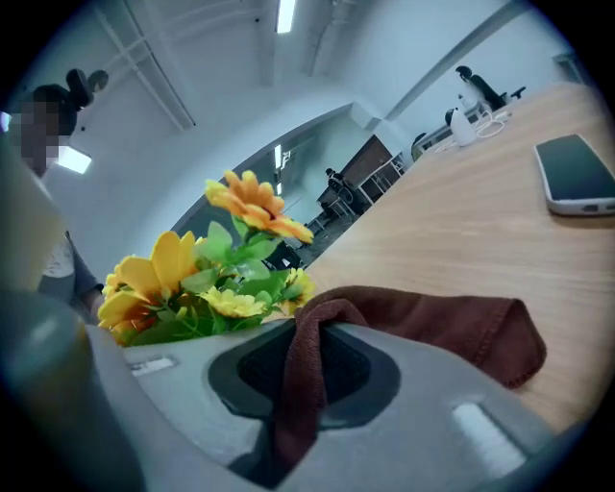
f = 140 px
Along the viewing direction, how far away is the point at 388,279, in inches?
6.7 inches.
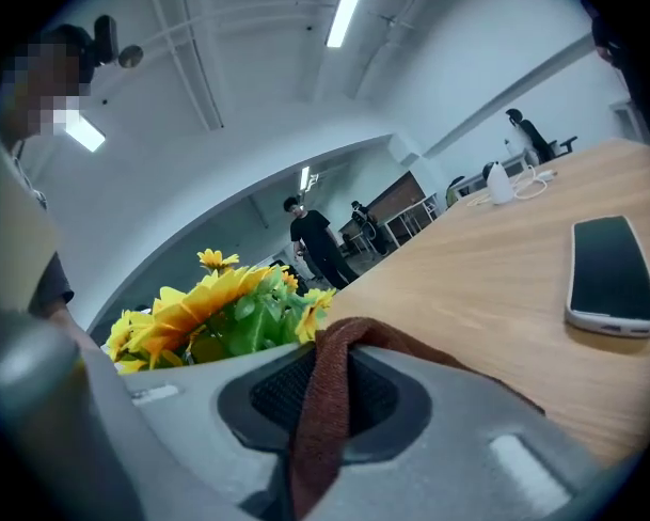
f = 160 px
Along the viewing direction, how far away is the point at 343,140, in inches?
88.0 inches.
